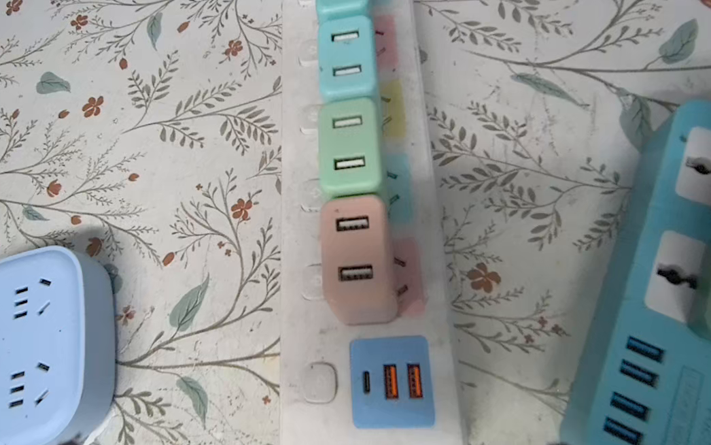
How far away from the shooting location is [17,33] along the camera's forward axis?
13.36 inches

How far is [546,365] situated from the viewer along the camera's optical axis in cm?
22.3

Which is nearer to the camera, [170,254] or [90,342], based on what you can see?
[90,342]

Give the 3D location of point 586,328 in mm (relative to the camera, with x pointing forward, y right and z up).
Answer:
(227, 106, -46)

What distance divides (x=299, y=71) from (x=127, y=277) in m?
0.15

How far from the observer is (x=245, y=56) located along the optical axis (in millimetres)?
304

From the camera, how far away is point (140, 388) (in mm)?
242

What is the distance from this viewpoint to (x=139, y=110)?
301 mm

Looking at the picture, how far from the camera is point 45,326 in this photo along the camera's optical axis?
0.23 meters

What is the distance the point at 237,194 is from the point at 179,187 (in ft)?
0.13

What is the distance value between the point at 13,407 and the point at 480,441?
22.6 centimetres

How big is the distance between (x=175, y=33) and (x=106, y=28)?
6.1 cm

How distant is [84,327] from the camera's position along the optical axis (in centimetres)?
22.7

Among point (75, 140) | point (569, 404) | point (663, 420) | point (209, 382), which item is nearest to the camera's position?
point (663, 420)

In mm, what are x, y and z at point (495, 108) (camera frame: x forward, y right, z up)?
(268, 78, 61)

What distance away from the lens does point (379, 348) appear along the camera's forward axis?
8.07 inches

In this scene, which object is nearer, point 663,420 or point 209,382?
point 663,420

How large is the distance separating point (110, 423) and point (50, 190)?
15.0 centimetres

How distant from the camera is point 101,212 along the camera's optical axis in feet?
0.92

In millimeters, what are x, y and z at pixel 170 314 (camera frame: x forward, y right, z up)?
(253, -106, -48)

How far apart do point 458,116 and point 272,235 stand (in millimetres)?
125

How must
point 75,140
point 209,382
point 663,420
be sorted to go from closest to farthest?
point 663,420 < point 209,382 < point 75,140

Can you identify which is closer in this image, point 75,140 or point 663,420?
point 663,420
